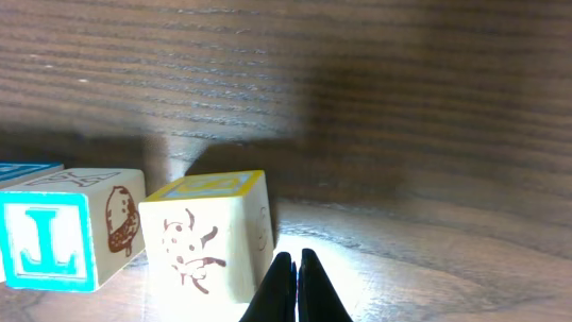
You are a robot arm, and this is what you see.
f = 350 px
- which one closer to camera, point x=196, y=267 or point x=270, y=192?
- point x=196, y=267
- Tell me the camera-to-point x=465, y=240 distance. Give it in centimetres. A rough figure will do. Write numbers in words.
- eleven centimetres
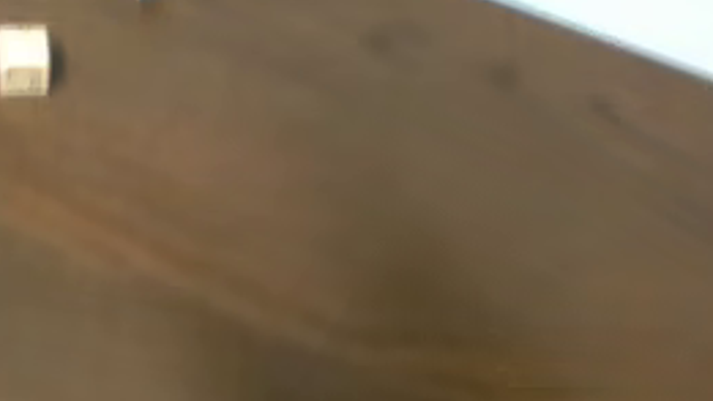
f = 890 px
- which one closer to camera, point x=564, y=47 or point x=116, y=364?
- point x=116, y=364
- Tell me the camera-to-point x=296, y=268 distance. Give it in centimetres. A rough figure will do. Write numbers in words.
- fifty-three centimetres
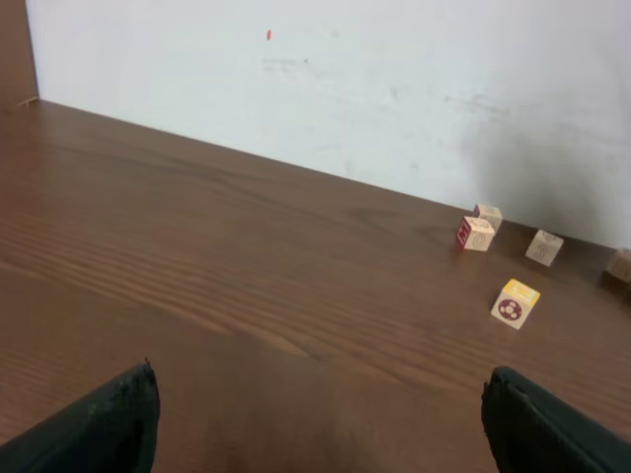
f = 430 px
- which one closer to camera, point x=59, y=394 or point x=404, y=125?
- point x=59, y=394
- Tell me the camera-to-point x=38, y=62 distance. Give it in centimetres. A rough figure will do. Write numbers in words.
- sixty-four centimetres
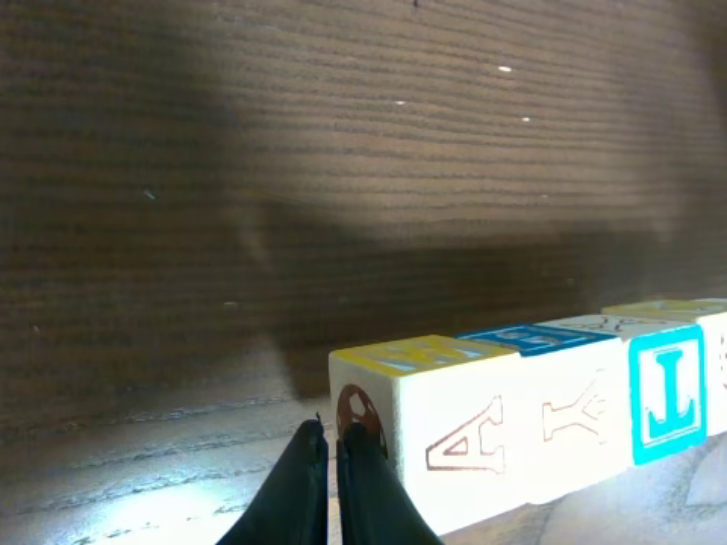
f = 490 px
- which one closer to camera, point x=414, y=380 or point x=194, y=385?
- point x=414, y=380
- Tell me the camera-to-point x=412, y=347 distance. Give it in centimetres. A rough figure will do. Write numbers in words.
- eleven centimetres
